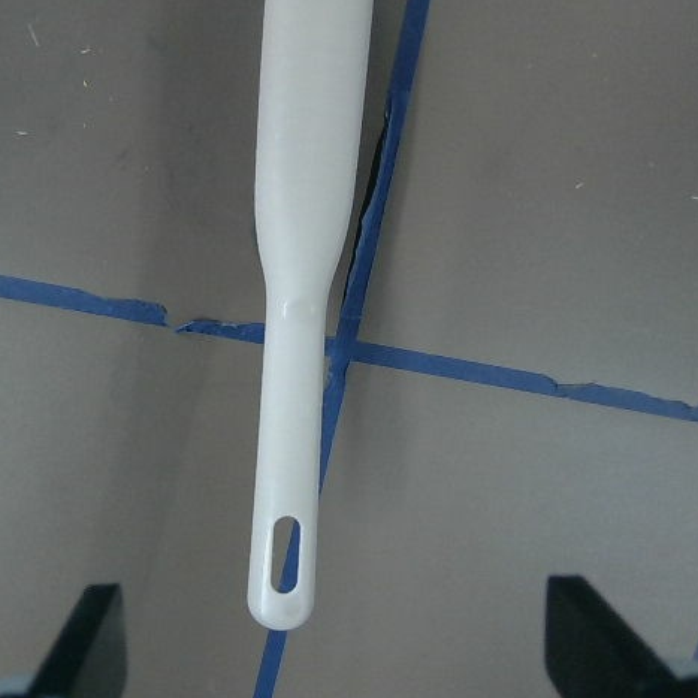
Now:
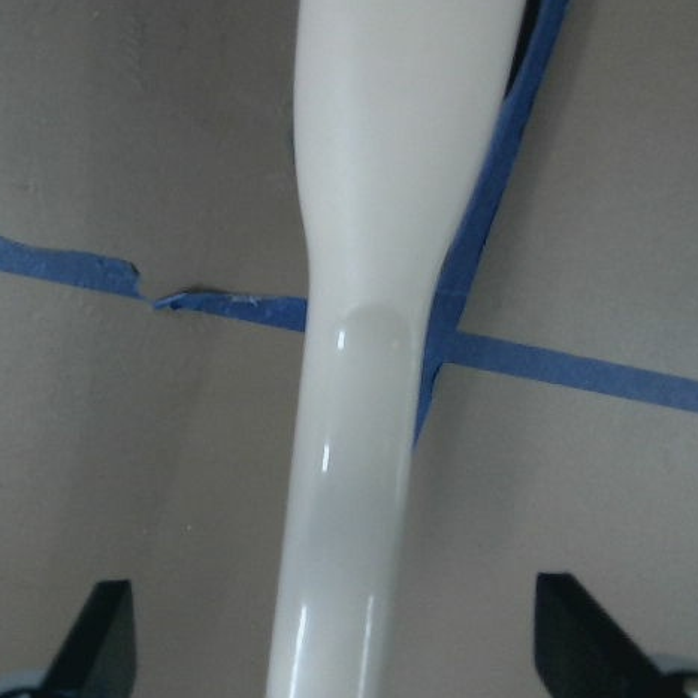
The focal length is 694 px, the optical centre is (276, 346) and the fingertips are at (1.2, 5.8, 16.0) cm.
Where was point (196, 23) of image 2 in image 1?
[200, 172]
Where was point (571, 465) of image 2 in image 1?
[436, 427]
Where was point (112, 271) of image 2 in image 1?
[151, 310]
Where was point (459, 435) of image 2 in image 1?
[364, 409]
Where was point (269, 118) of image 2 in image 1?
[241, 220]
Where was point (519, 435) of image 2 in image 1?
[400, 407]
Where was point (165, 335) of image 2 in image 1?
[182, 349]
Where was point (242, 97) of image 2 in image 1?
[225, 210]
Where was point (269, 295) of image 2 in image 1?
[244, 322]
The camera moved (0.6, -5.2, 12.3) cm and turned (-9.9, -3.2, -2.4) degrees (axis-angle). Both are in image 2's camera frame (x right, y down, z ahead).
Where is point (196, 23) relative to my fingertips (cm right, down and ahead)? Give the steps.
In image 1: (200, 172)
Lens distortion: small
Without the rotation = (200, 172) rotated by (9.9, 3.2, 2.4) degrees = (246, 36)
Shift in x = 246 - 196 = 50 px
Pixels from centre = 246 - 276 = -30 px
Depth = (focal length · move right - pixels from centre · move ahead) / shift = (694 · 0.6 - (-30) · 12.3) / 50 = (416.4 - (-369)) / 50 = 785.4 / 50 = 15.7 cm
Right of the camera = (x - centre x) · depth / focal length = (196 - 276) · 15.7 / 694 = -1.8 cm
Down from the camera = (y - centre y) · depth / focal length = (23 - 346) · 15.7 / 694 = -7.3 cm
Offset = (right, down, depth) - fingertips = (-1.8, -7.3, 15.7) - (1.2, 5.8, 16.0) = (-3.0, -13.1, -0.3) cm
Between the fingers? no
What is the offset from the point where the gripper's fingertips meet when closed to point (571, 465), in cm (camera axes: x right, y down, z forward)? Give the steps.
In image 1: (436, 427)
Lens distortion: small
Without the rotation = (436, 427) rotated by (9.9, 3.2, 2.4) degrees = (475, 314)
Shift in y = 314 - 465 = -151 px
Pixels from centre = 314 - 346 = -32 px
Depth = (focal length · move down - pixels from centre · move ahead) / shift = (694 · (-5.2) - (-32) · 12.3) / (-151) = (-3608.8 - (-393.6)) / (-151) = -3215.2 / (-151) = 21.3 cm
Right of the camera = (x - centre x) · depth / focal length = (571 - 276) · 21.3 / 694 = 9.1 cm
Down from the camera = (y - centre y) · depth / focal length = (465 - 346) · 21.3 / 694 = 3.7 cm
Offset = (right, down, depth) - fingertips = (9.1, 3.7, 21.3) - (1.2, 5.8, 16.0) = (7.9, -2.1, 5.3) cm
Between the fingers? no
